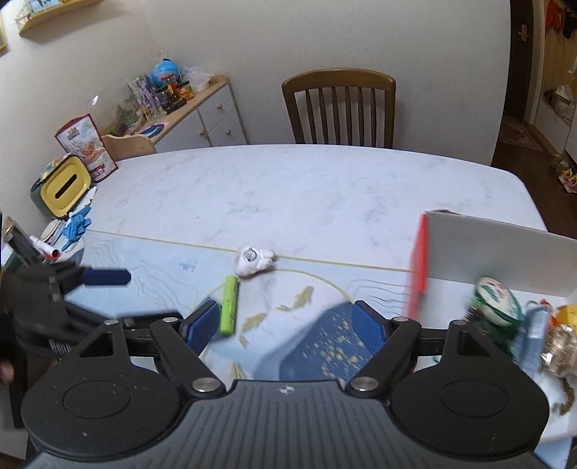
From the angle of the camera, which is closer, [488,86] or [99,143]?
[99,143]

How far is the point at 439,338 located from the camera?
79mm

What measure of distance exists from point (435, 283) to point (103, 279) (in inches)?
14.72

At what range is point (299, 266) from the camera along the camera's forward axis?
1.213 feet

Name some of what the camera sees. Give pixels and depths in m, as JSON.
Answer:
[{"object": "tube", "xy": [230, 305], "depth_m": 0.331}]

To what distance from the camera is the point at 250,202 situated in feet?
1.571

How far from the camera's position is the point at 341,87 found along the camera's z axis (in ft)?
3.133

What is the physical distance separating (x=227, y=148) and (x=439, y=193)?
49.6 centimetres

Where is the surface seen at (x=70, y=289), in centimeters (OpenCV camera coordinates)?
(-18.7, 4.2, 17.6)

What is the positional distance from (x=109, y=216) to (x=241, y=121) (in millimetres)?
928

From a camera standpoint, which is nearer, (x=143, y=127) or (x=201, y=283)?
(x=201, y=283)

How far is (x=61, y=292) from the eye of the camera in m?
0.162

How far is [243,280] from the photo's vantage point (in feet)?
1.214

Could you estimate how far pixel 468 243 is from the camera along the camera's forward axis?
24.9 cm

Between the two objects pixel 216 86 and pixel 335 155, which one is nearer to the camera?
pixel 335 155

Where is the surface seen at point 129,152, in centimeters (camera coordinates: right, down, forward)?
(-52.8, -30.0, 76.8)

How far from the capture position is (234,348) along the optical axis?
0.306m

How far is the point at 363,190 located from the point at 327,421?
435mm
